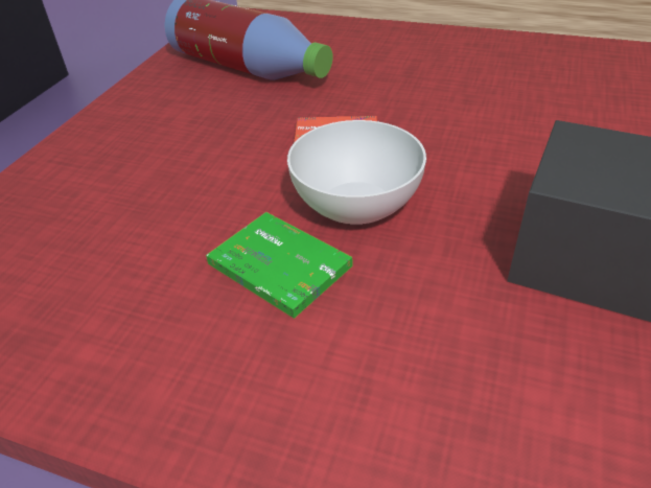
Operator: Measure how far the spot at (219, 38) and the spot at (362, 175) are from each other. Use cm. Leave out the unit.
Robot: 23.6
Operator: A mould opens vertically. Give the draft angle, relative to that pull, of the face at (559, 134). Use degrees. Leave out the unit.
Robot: 90
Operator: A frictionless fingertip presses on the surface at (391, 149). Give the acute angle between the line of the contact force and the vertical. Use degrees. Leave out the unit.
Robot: 67
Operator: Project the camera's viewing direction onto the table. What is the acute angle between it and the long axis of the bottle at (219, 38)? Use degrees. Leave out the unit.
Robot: 52
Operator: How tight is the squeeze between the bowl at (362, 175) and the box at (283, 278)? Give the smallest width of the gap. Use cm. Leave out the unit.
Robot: 1.7
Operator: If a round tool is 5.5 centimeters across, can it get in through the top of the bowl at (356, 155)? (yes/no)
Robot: Yes.
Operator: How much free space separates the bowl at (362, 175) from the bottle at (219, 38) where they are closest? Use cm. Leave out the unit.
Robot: 12.5
